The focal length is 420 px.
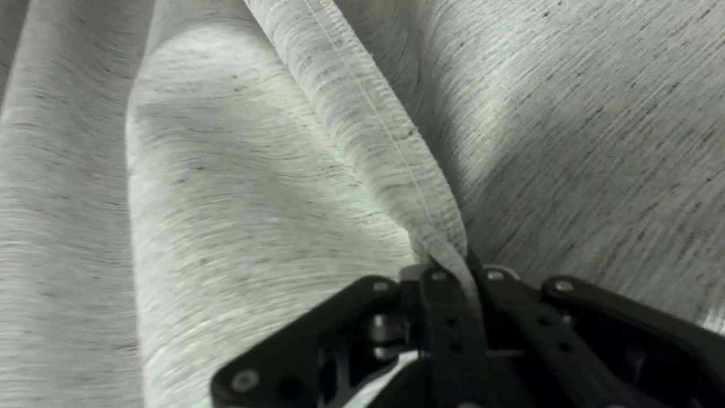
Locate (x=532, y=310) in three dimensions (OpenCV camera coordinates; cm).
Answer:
(4.1, 2.6, 10.2)

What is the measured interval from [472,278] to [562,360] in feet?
0.152

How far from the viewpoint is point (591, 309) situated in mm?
110

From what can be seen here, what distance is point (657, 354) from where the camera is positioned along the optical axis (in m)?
0.099

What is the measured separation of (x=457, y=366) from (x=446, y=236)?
8.1cm

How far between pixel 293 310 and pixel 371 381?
0.205 ft

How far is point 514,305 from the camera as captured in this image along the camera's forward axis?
10.5 centimetres

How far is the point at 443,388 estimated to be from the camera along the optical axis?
7.5cm

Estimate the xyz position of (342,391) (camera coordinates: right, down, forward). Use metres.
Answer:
(-0.005, 0.048, 0.107)

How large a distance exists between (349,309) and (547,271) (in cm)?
10.3

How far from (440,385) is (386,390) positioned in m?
0.015

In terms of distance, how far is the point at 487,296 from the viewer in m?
0.118

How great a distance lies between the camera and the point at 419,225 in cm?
15.7

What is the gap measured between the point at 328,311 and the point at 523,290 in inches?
2.19

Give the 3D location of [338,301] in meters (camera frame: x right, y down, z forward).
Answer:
(-0.007, 0.026, 0.113)

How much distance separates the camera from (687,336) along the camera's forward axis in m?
0.098

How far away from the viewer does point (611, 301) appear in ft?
0.367

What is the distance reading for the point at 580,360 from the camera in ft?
0.275
